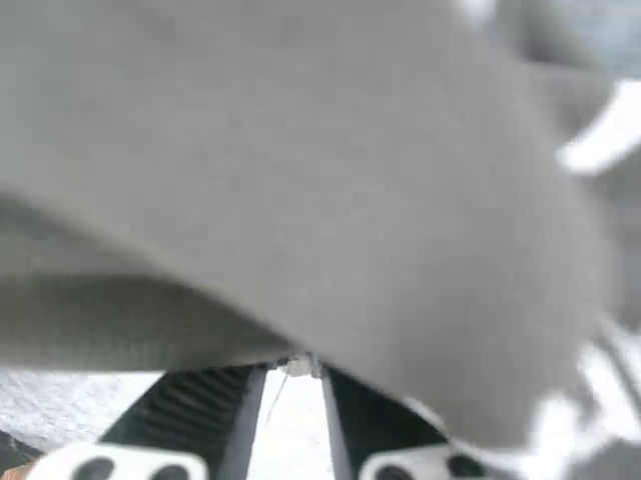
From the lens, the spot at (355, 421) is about 11.3 centimetres away.
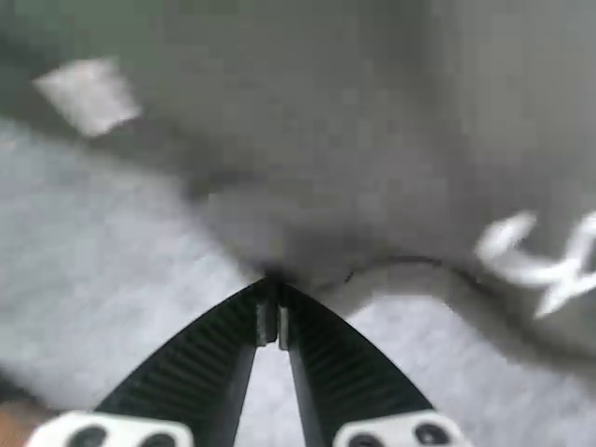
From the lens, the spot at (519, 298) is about 14.4 centimetres away.
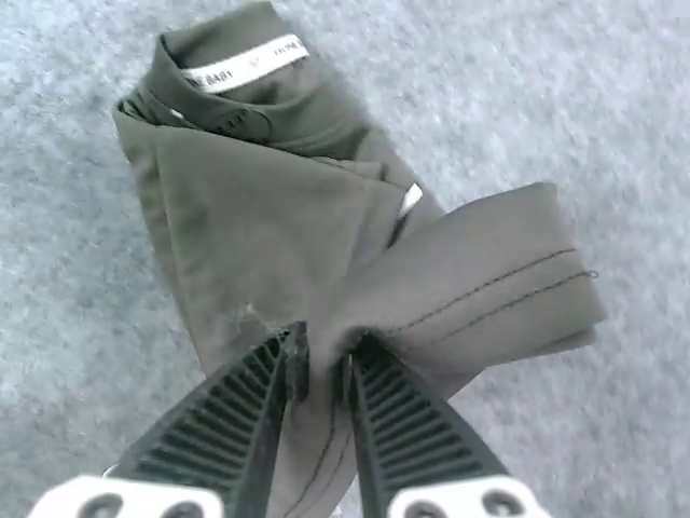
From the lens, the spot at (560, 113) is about 23.7 centimetres away.
